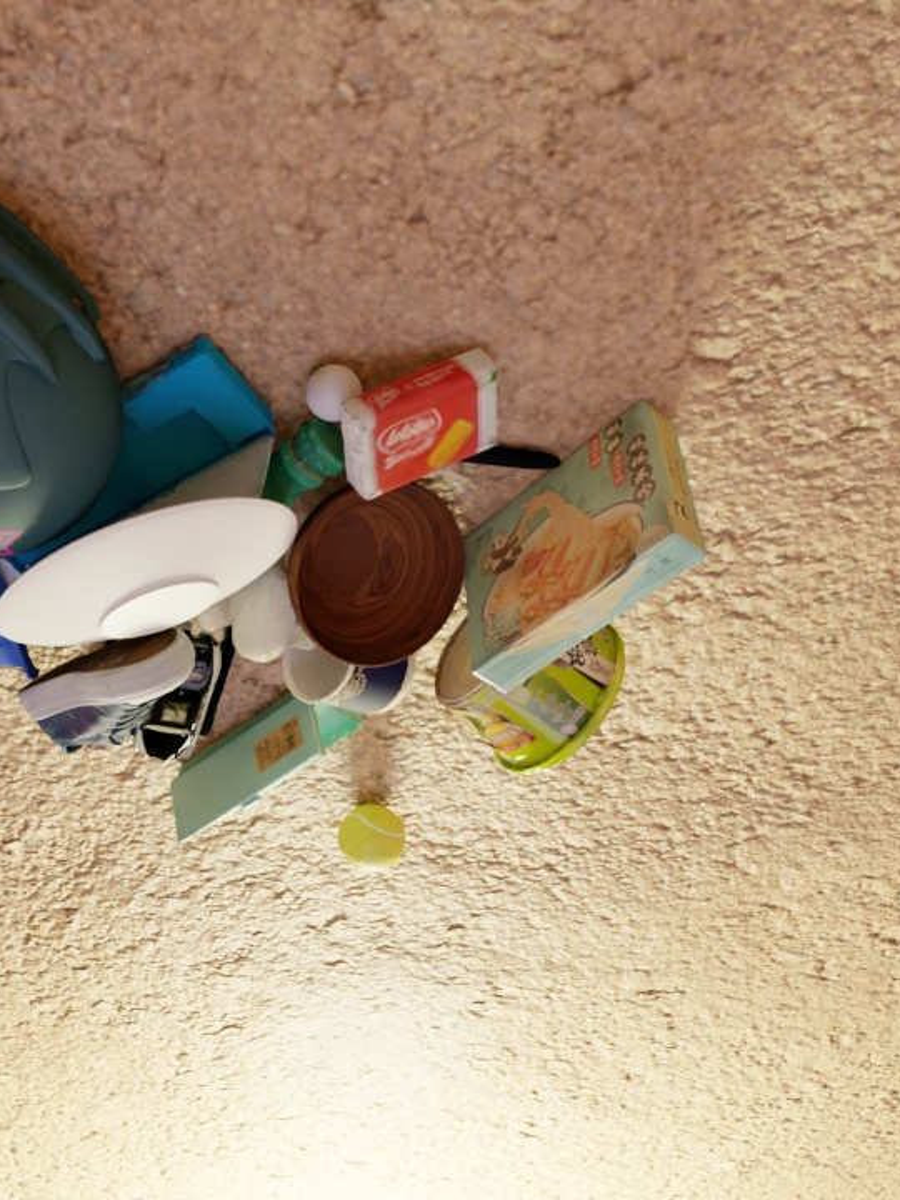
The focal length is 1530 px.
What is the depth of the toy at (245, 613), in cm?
124.2
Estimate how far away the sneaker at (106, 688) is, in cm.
125.1
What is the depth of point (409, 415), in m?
1.069
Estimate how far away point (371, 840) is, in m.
1.442
